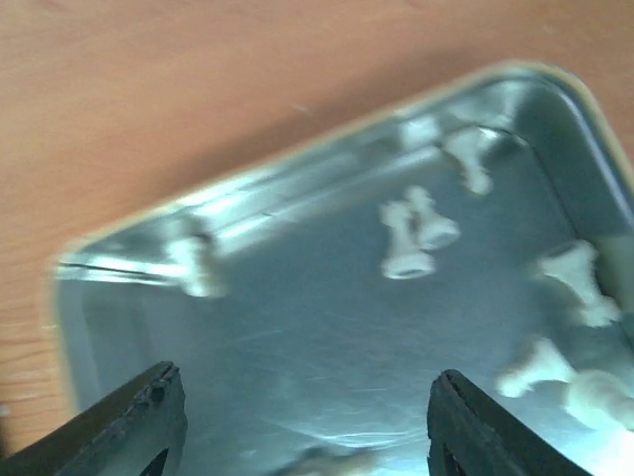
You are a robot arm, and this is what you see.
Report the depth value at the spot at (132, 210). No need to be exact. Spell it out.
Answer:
twenty-one centimetres
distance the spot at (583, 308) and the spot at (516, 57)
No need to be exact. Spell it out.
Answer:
ten centimetres
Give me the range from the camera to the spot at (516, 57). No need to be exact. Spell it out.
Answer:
eighteen centimetres
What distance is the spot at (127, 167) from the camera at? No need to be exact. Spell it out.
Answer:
twenty-one centimetres
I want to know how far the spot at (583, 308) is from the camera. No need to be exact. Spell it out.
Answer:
sixteen centimetres
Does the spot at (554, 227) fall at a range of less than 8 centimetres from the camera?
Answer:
no
